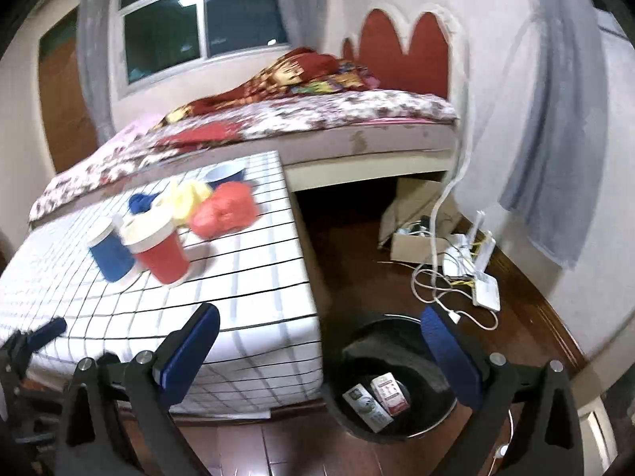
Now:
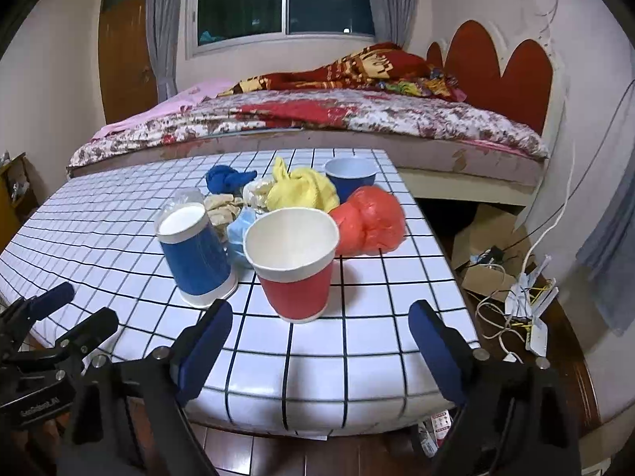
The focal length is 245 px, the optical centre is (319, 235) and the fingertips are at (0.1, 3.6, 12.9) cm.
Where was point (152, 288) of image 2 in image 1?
[93, 289]
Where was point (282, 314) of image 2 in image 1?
[160, 281]
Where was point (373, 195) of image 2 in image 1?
[229, 187]
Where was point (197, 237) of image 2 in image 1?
[107, 240]
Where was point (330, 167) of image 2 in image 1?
[209, 175]
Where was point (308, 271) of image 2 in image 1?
[156, 239]
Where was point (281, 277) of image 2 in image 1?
[140, 247]
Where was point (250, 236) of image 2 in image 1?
[129, 229]
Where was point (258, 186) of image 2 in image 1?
[157, 202]
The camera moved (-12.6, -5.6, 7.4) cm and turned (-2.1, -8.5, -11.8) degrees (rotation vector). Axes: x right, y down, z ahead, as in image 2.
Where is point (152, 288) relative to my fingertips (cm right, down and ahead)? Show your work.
In image 1: (93, 289)
Lens distortion: too large to triangulate
Depth ≈ 22.9 cm
Right of the camera ≈ -19.2 cm
Down from the camera ≈ 6.1 cm
Offset = (right, down, depth) − fingertips = (-19.2, 6.1, 22.9) − (0.1, 3.6, 12.9) = (-19.3, 2.5, 10.0) cm
Between the fingers? no
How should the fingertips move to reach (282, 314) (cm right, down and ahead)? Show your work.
In image 1: (160, 281)
Lens distortion: too large to triangulate
Depth ≈ 19.6 cm
Right of the camera ≈ -3.1 cm
Down from the camera ≈ 6.6 cm
Offset = (right, down, depth) − fingertips = (-3.1, 6.6, 19.6) − (0.1, 3.6, 12.9) = (-3.2, 3.0, 6.7) cm
Between the fingers? no
